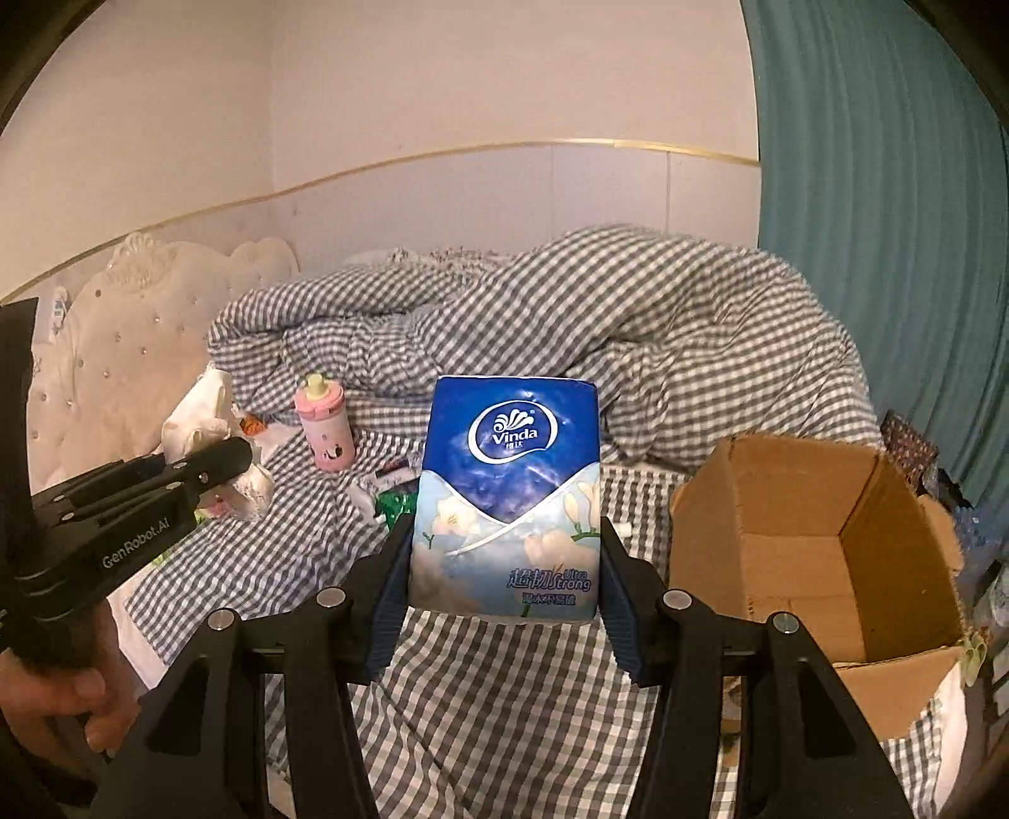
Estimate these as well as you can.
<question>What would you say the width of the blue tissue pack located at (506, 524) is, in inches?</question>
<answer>2.0 in</answer>
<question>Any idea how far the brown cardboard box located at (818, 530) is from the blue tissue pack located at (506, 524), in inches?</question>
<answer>20.4 in</answer>
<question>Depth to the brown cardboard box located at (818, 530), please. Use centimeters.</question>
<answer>38.1 cm</answer>
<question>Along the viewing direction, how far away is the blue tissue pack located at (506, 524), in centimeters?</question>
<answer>10.1 cm</answer>
